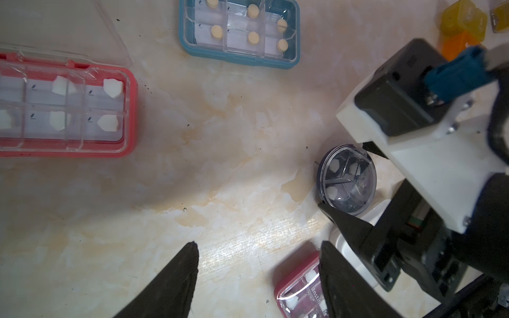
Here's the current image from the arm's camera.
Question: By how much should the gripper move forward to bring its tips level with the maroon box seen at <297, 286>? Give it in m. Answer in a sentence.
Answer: Along the tool axis, the maroon box seen at <297, 286> sits beyond the tool tip by 0.040 m.

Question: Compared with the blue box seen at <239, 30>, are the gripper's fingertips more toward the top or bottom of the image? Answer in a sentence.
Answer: The gripper's fingertips are closer to the bottom edge than the blue box seen at <239, 30>.

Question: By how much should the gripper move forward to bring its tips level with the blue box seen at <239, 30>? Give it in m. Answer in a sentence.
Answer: Along the tool axis, the blue box seen at <239, 30> sits beyond the tool tip by 0.150 m.

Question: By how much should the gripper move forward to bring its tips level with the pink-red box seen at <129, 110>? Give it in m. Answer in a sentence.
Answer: Along the tool axis, the pink-red box seen at <129, 110> sits beyond the tool tip by 0.076 m.

